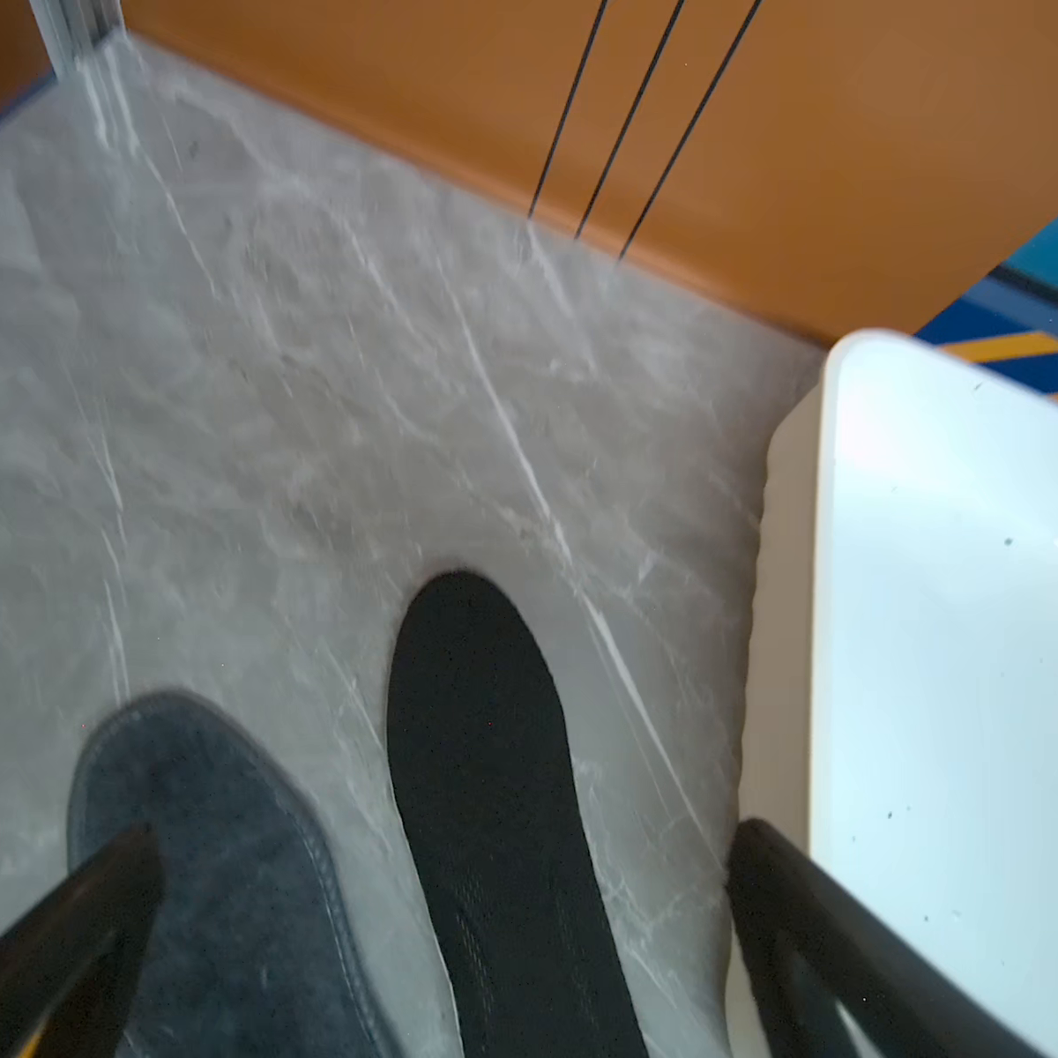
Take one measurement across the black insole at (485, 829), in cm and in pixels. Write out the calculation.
Physical span ≈ 7.2 cm
Edge pixels: (411, 848), (577, 807)
Apparent span = sqrt((577 - 411)^2 + (848 - 807)^2) = 171 px
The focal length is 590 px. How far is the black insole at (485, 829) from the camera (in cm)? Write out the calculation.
Distance = focal length * physical span / apparent span = 590 * 7.2 / 171 = 24.8 cm
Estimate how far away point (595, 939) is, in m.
0.233
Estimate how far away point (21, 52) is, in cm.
37.4
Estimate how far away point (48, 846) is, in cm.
21.3
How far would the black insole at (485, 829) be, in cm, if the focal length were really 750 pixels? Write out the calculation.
Distance = focal length * physical span / apparent span = 750 * 7.2 / 171 = 31.6 cm
